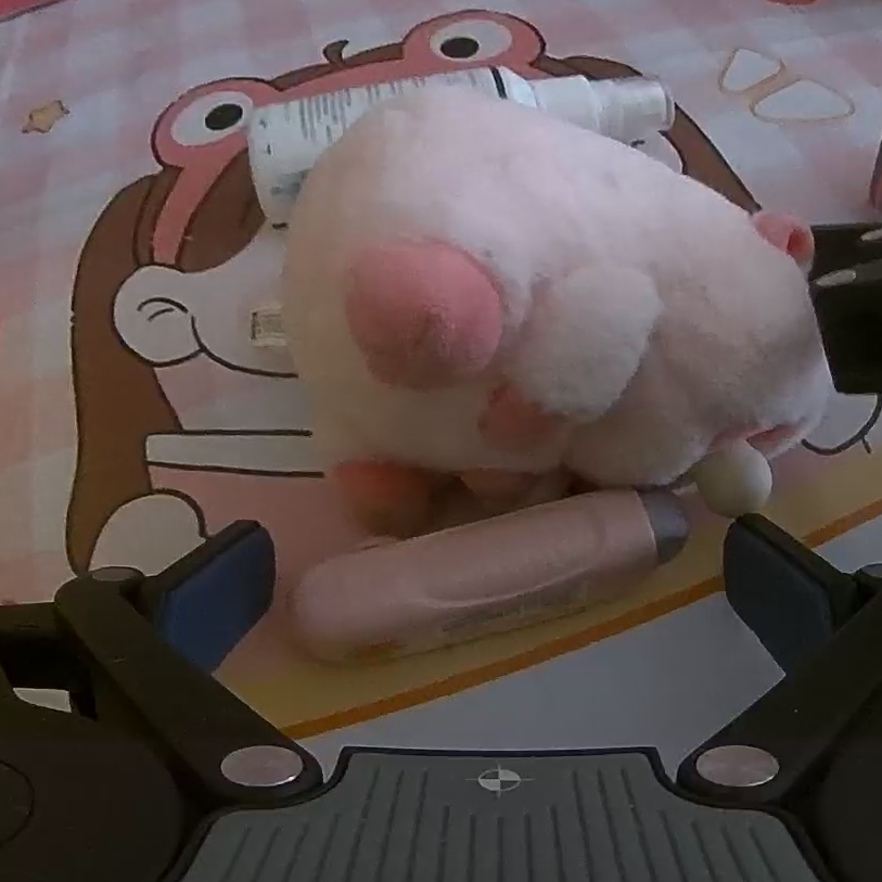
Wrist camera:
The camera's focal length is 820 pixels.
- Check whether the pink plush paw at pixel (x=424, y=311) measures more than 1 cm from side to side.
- yes
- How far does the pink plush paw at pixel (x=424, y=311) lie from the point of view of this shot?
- about 11 cm
